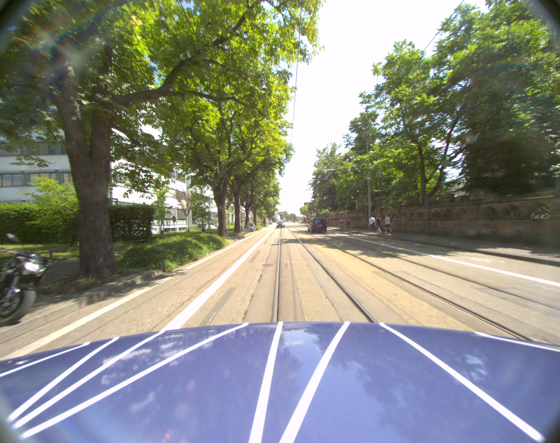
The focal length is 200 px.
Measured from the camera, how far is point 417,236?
15686 millimetres

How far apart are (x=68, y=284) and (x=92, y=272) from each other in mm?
1271

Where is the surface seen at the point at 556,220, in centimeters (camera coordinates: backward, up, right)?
(-772, 12, 1081)

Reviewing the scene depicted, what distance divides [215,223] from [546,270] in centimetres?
3940

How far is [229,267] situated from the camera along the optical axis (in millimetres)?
7481

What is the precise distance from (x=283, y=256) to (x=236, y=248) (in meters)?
4.63

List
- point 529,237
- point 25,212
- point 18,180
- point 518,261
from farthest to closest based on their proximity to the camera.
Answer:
point 18,180 → point 25,212 → point 529,237 → point 518,261

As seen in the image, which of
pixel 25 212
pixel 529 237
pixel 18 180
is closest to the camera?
pixel 529 237

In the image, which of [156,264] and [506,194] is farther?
[506,194]

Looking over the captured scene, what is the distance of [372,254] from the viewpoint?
937cm

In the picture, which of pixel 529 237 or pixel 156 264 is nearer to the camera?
pixel 156 264

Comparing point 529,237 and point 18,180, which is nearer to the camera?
point 529,237

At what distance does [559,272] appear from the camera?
5.86 m

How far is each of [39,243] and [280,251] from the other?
17.9 metres

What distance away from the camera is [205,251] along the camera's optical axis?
34.9ft

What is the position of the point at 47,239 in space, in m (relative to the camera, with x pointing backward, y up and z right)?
(-14.10, -1.10, -16.76)

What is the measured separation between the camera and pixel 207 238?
13.0m

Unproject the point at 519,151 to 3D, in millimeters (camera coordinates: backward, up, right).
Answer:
(-13564, 4953, 16479)

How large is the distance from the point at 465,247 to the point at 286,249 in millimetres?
9259

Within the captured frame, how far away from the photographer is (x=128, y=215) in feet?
45.9

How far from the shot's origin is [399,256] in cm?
884

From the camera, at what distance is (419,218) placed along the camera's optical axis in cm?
1575

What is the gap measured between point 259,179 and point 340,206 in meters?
24.2
